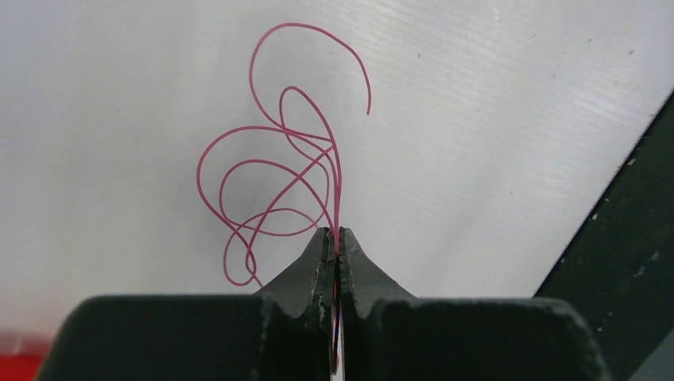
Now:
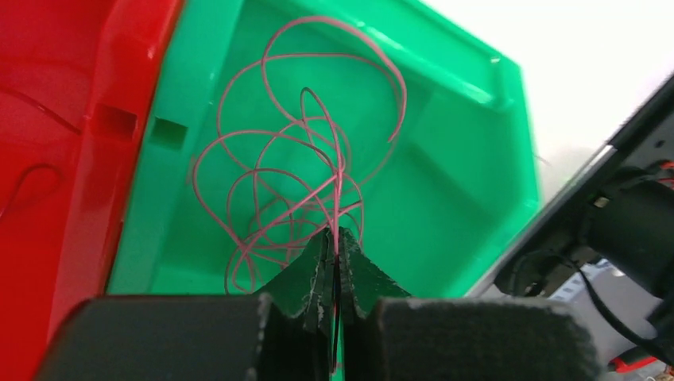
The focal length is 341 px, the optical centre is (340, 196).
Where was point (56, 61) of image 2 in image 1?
out of view
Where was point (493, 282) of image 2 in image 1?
out of view
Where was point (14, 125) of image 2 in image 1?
out of view
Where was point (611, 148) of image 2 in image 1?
out of view
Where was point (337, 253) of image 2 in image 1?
on the gripper
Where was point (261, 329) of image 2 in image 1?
on the gripper
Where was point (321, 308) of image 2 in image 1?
on the gripper
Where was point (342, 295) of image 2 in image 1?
on the gripper
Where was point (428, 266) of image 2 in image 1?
out of view
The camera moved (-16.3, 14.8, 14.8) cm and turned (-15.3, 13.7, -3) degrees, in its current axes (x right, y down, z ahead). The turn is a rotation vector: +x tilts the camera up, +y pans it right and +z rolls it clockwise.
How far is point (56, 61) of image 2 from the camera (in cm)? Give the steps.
Match in image 1: out of view, so can't triangulate
Depth by eye ≈ 11.8 cm
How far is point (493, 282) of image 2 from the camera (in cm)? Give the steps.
Match in image 1: out of view, so can't triangulate
Depth by eye ≈ 29.0 cm
